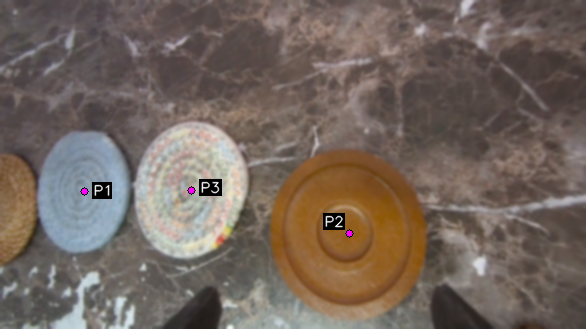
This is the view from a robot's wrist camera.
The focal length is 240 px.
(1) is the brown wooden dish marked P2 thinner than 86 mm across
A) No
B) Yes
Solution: A
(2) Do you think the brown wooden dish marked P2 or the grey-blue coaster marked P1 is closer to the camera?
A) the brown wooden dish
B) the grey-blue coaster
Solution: A
